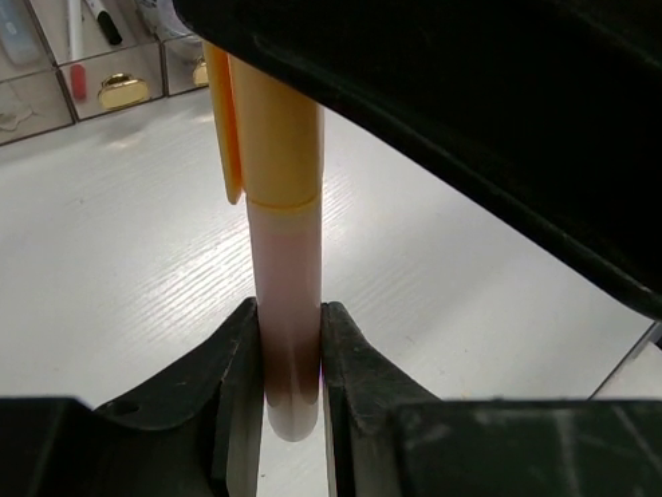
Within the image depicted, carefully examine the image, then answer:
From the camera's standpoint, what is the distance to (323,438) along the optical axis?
3.3 centimetres

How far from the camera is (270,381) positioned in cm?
8.7

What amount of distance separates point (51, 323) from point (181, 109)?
21.1 centimetres

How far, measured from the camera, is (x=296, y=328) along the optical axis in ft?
0.385

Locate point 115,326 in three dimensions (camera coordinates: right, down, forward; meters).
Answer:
(-0.155, 0.056, 0.372)

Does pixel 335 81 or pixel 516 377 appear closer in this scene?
pixel 335 81

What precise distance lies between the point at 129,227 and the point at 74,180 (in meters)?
0.060

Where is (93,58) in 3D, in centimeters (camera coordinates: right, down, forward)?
(-17.6, -14.1, 38.1)

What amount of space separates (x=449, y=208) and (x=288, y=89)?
0.411m

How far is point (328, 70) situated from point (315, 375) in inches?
1.97

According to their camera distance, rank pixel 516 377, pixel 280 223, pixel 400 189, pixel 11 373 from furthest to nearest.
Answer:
pixel 400 189 > pixel 516 377 > pixel 11 373 > pixel 280 223

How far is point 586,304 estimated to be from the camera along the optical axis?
0.466m

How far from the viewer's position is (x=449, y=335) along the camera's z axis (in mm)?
426

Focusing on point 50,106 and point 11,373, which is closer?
point 11,373

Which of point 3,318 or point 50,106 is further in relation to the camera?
point 50,106

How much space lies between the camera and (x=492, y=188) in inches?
2.66

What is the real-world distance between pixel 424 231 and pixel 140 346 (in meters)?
0.251

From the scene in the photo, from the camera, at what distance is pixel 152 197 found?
41.8cm

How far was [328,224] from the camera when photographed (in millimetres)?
444

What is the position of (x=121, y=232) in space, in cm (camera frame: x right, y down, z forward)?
(-16.3, -1.2, 40.1)

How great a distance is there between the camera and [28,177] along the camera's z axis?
1.321 ft

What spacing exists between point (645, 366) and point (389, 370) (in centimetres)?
45.1

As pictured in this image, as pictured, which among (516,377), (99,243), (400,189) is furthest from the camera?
(400,189)
